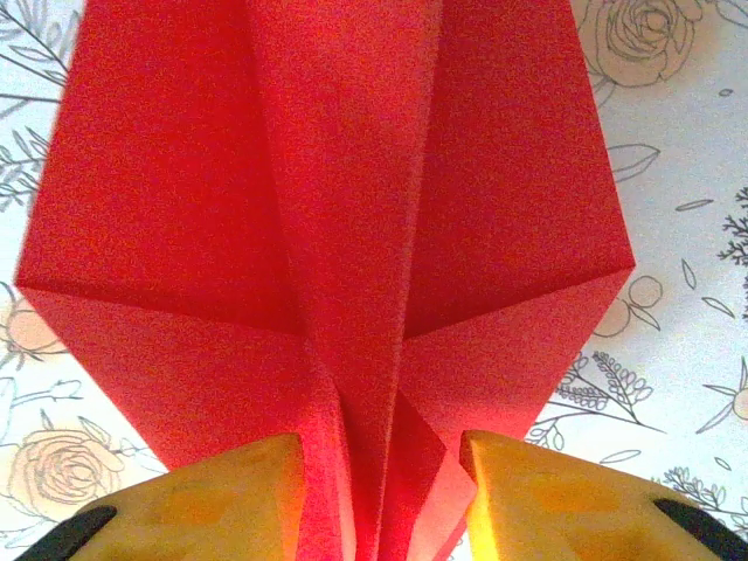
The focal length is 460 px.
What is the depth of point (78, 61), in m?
0.071
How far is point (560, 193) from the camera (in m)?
0.087
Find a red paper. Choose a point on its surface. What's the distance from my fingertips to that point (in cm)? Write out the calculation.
Where the fingertips would meet: at (383, 453), depth ≈ 9.3 cm
Red paper: at (246, 201), depth ≈ 7.9 cm
Ahead = object depth − fingertip depth = 7.9 − 9.3 = -1.4 cm
Right of the fingertips ≈ -2.4 cm
Down from the fingertips ≈ -4.9 cm
Total distance = √(ahead² + right² + down²) = √((-1.4)² + (-2.4)² + (-4.9)²) = 5.6 cm
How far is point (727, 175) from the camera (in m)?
0.108
